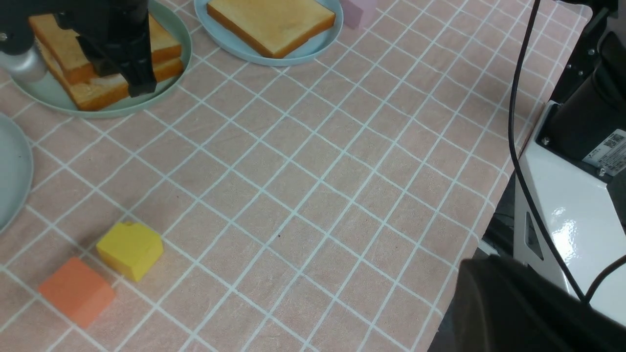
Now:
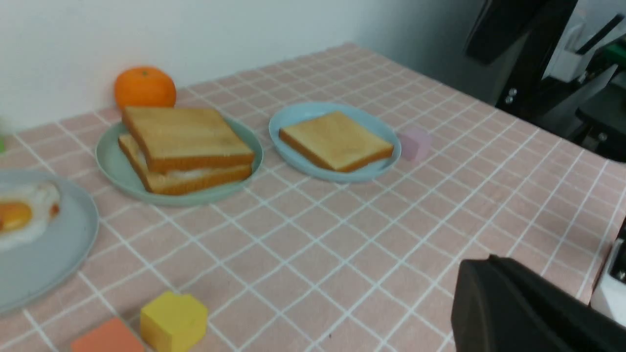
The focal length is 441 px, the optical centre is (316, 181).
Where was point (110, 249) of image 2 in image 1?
[52, 176]
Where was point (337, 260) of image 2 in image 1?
[282, 158]
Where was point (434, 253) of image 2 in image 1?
[375, 138]
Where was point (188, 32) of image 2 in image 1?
out of view
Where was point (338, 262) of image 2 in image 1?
[282, 160]
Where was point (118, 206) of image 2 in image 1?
[47, 125]
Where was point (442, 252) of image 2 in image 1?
[382, 136]
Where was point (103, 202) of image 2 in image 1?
[30, 123]
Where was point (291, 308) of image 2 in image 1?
[241, 214]
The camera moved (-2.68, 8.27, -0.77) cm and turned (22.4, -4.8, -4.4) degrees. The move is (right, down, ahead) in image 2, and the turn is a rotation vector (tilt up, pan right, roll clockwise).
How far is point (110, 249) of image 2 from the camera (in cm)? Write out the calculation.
Match in image 1: (52, 176)
Lens distortion: small
Corrected for the turn = (52, 176) rotated by (-22.4, 4.8, 4.4) degrees = (80, 333)
Parallax in y = 333 - 249 = 84 px
Pixels from centre = 333 - 181 = 152 px
Depth = (focal length × move down - pixels from centre × move ahead) / parallax = (441 × 8.27 - 152 × (-0.77)) / 84 = (3647.07 - (-117.04)) / 84 = 3764.11 / 84 = 44.8 cm
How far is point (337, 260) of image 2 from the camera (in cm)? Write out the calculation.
Match in image 1: (282, 158)
Lens distortion: small
Corrected for the turn = (282, 158) rotated by (-22.4, 4.8, 4.4) degrees = (314, 335)
Parallax in y = 335 - 260 = 75 px
Pixels from centre = 335 - 181 = 154 px
Depth = (focal length × move down - pixels from centre × move ahead) / parallax = (441 × 8.27 - 154 × (-0.77)) / 75 = (3647.07 - (-118.58)) / 75 = 3765.65 / 75 = 50.2 cm
